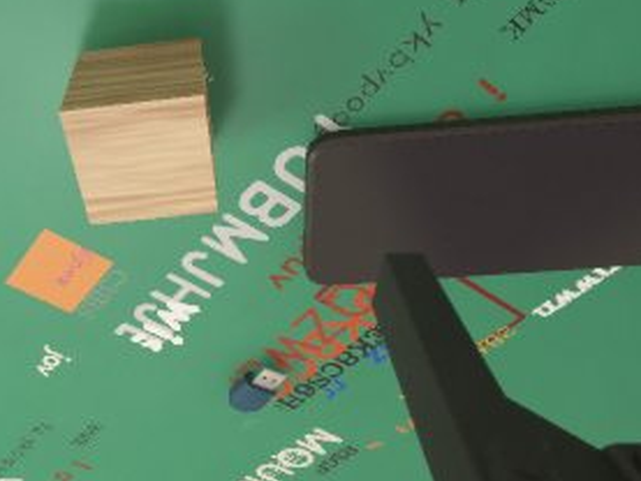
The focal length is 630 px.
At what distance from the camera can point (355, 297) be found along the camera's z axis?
11.24 inches

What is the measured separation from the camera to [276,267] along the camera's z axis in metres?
0.267

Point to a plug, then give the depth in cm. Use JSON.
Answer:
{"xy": [255, 387], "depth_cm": 30.2}

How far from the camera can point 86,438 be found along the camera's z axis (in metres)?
0.326

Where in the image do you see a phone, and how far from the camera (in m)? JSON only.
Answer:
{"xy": [517, 190], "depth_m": 0.250}

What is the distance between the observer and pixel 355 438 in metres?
0.356

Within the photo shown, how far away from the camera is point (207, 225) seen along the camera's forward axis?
24.6 centimetres

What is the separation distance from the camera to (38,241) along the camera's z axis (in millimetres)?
236

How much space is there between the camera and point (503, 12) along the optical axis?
0.211 m

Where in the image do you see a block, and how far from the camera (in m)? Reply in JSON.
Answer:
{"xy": [142, 132], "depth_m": 0.169}
